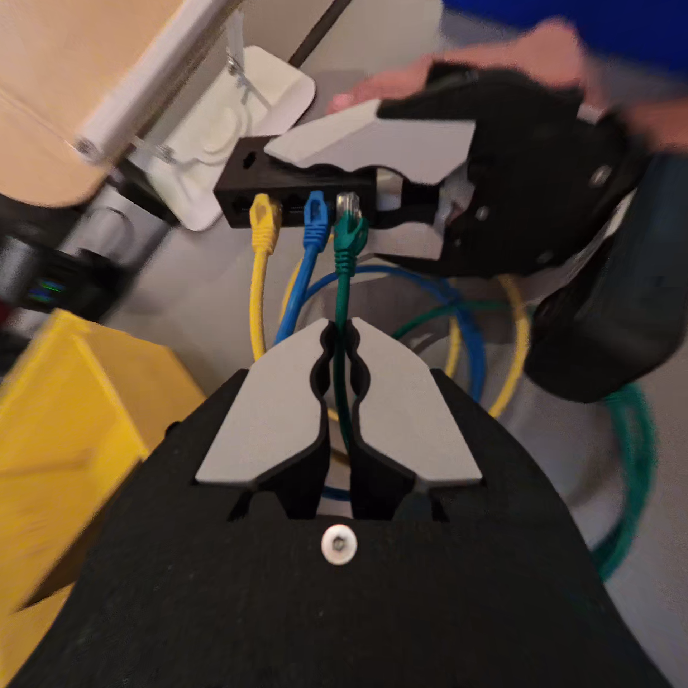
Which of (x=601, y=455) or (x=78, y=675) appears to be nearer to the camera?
(x=78, y=675)

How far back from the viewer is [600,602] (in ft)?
0.151

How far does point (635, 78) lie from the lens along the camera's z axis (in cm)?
21.8

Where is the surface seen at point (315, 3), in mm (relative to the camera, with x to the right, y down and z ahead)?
(-34, -417, 354)

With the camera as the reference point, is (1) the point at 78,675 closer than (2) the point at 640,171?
Yes

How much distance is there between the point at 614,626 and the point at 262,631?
5.2cm

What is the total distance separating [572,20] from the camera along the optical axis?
0.225m

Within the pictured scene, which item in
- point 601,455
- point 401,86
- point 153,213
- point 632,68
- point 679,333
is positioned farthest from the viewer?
point 153,213

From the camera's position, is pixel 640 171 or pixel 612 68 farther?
pixel 612 68

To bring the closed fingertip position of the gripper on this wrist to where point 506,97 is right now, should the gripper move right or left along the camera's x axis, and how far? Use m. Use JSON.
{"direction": "right", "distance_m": 0.060}

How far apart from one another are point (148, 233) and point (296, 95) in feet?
0.841

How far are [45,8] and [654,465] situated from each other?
1.606 feet

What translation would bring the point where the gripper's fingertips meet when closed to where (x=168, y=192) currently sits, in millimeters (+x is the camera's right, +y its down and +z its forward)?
(-231, -191, 240)

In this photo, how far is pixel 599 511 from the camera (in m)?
0.180

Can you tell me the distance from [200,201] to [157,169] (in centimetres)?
11.2

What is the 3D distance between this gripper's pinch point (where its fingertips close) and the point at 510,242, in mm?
95

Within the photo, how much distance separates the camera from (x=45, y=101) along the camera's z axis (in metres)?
0.213

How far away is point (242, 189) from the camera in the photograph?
5.72 inches

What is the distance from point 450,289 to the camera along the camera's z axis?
0.751 ft

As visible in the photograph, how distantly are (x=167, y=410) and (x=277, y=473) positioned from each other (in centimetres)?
22.4

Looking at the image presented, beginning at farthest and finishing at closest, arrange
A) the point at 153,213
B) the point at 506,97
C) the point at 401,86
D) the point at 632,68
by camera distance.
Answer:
the point at 153,213
the point at 632,68
the point at 401,86
the point at 506,97

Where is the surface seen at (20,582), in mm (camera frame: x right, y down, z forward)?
(-278, 205, 248)

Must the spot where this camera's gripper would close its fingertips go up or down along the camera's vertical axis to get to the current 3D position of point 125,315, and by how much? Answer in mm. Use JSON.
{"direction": "up", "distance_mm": 28}

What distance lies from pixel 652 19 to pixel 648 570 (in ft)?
1.151

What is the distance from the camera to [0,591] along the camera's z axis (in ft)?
0.781

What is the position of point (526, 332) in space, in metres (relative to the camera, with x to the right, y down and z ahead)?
(0.123, -0.008, 0.195)

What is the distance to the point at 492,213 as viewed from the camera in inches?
5.36
